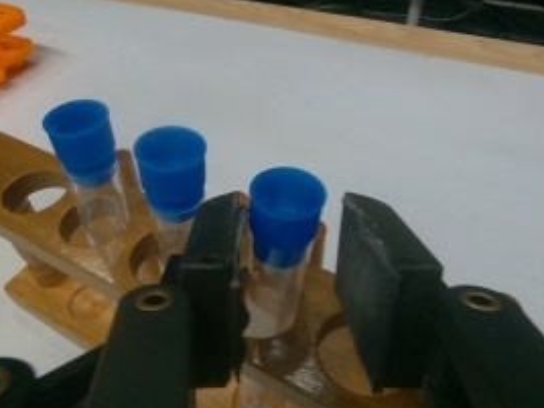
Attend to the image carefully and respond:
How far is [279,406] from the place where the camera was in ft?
0.532

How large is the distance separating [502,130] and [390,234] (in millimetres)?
268

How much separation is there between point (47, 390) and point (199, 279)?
0.027 metres

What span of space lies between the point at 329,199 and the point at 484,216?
0.086 meters

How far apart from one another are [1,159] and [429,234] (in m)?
0.209

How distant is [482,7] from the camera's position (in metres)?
1.934

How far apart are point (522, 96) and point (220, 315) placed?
0.343 m

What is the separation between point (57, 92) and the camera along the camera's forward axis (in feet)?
1.176

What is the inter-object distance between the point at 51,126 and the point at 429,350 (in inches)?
3.88

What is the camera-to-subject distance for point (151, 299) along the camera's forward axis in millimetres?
70

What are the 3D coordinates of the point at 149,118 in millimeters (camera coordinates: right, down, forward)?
(-93, -64, 328)

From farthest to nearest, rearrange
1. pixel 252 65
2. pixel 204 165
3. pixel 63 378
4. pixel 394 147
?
pixel 252 65
pixel 394 147
pixel 204 165
pixel 63 378

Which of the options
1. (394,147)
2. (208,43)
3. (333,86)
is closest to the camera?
(394,147)

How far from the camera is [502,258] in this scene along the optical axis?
0.233 meters

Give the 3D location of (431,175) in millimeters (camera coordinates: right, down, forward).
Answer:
(98, -18, 278)

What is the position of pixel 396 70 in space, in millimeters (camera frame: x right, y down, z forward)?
(102, -110, 369)

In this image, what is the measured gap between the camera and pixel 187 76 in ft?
1.214

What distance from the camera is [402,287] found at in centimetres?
7.2

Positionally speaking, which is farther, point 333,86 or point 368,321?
point 333,86

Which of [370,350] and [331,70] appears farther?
[331,70]

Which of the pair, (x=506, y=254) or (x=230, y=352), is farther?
(x=506, y=254)

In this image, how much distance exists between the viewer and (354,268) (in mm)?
89

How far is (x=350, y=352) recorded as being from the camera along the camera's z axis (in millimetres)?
96
